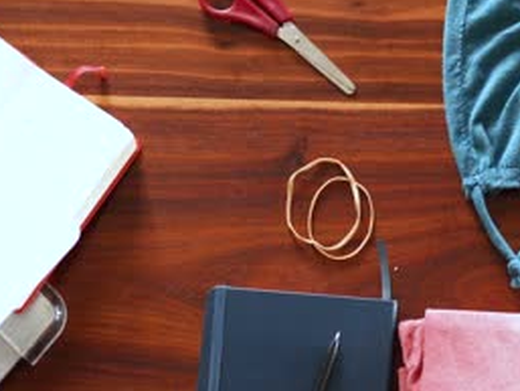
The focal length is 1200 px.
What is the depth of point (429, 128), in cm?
85.3
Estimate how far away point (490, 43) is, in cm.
85.5
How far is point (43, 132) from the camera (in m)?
0.827
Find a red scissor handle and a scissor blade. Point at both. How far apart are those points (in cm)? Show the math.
Red scissor handle: pixel (237, 7), depth ~ 85.6 cm
Scissor blade: pixel (314, 57), depth ~ 85.3 cm
Difference across the image ~ 6.6 cm
Depth difference = 85.6 - 85.3 = 0.3 cm
Straight-line distance = sqrt(difference across the image**2 + depth difference**2) = sqrt(6.6**2 + 0.3**2) = 6.6 cm
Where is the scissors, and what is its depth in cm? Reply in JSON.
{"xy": [266, 13], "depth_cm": 85.8}
